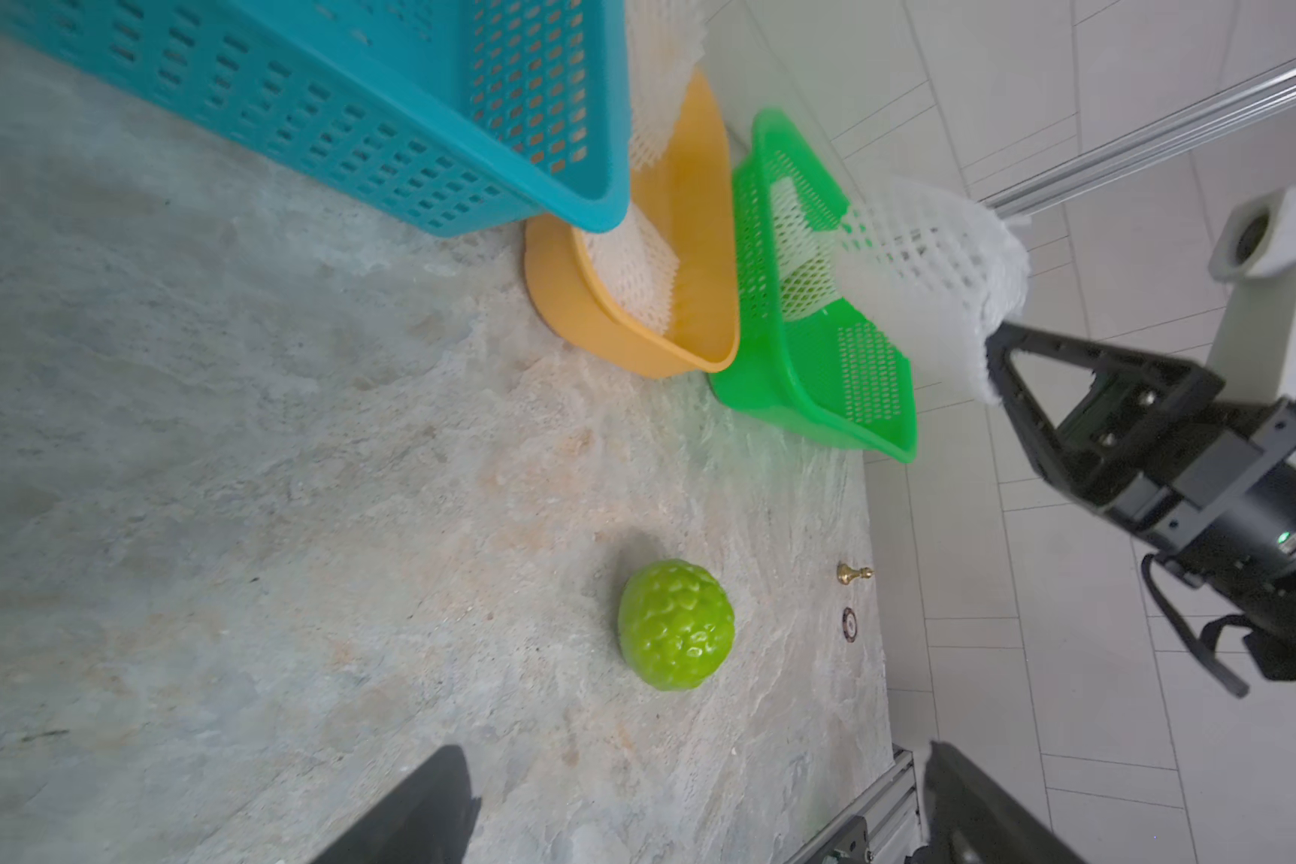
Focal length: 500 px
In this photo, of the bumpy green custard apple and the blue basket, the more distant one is the bumpy green custard apple.
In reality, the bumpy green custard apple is 6.8 centimetres wide.
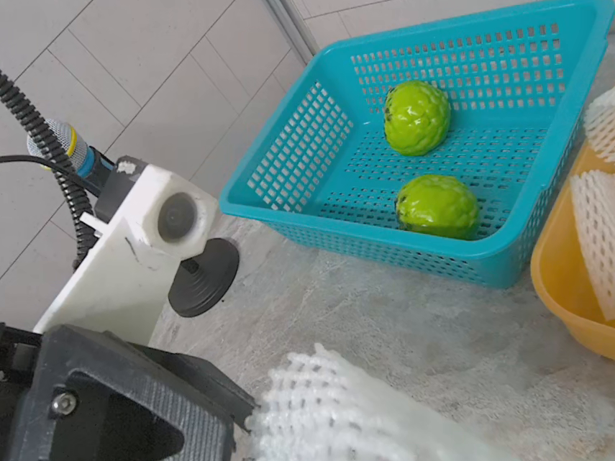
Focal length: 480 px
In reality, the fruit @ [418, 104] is 7.0 centimetres wide.
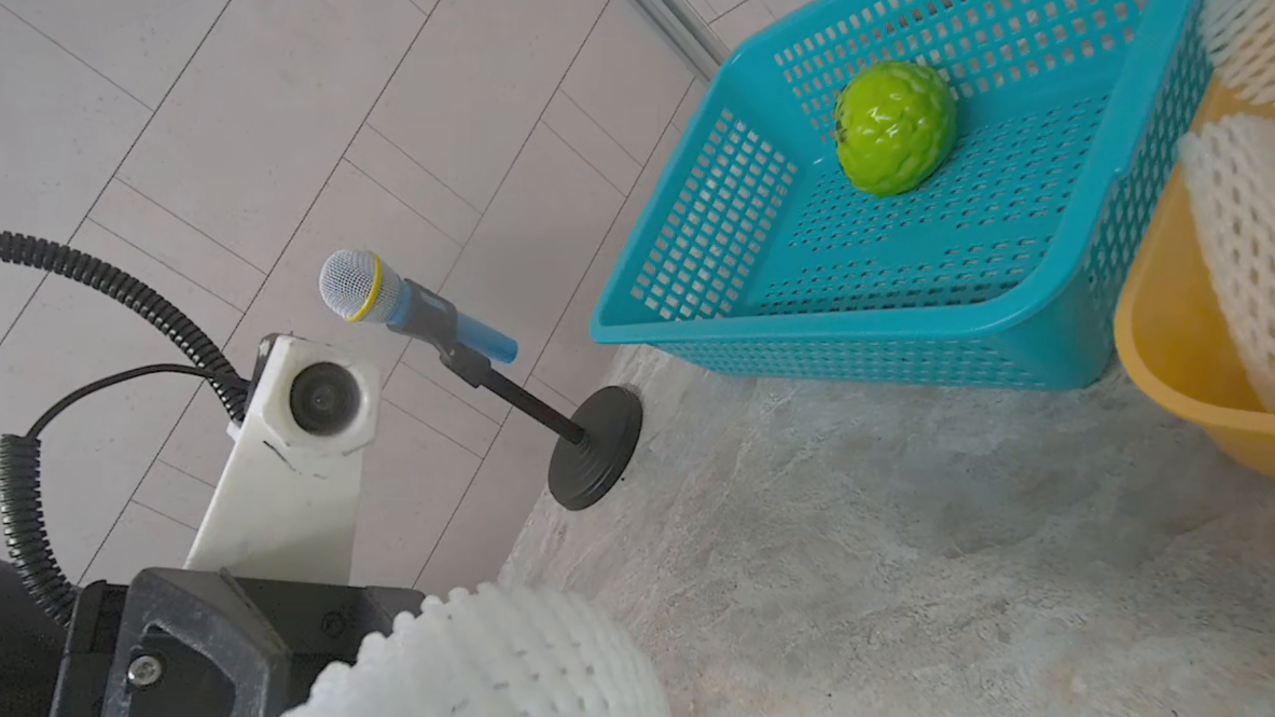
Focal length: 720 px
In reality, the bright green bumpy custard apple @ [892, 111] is 7.3 centimetres wide.
